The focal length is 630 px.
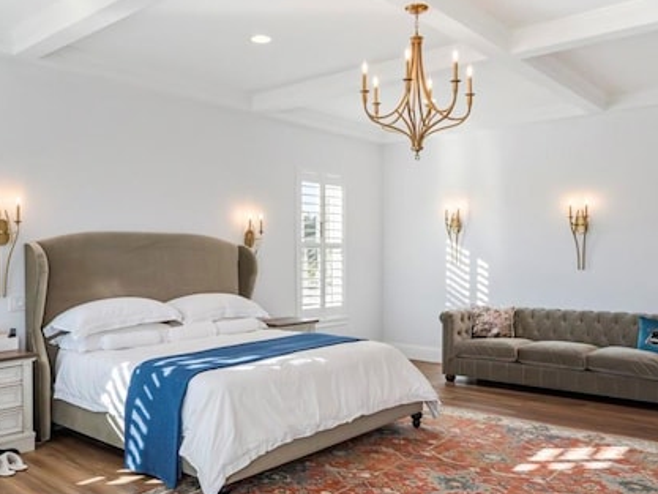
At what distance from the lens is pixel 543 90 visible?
6.23m

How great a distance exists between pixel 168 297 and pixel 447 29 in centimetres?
322

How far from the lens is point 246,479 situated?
3776mm

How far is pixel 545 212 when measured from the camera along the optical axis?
7176 mm

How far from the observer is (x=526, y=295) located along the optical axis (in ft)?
23.9

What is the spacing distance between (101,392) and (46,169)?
189 centimetres

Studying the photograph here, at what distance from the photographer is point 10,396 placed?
4276 mm

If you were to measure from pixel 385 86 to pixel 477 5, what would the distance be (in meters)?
1.86

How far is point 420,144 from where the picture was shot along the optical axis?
162 inches

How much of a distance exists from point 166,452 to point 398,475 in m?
1.42

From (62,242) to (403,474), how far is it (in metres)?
3.10

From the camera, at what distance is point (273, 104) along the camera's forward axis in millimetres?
6387

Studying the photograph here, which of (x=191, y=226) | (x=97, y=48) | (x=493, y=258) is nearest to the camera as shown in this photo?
(x=97, y=48)

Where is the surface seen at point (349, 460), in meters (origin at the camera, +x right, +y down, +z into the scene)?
(0.14, 1.43, 4.20)

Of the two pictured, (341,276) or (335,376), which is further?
(341,276)

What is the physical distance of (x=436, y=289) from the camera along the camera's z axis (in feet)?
26.3

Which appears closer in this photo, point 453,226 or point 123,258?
point 123,258

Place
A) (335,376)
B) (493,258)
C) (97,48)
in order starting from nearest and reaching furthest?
(335,376), (97,48), (493,258)

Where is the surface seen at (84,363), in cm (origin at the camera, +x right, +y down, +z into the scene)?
(-173, 83, 442)

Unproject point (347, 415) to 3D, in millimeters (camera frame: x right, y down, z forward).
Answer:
(124, 1115, 4151)

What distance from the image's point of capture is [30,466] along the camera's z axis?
13.4 ft

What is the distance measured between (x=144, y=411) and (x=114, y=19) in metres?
2.42
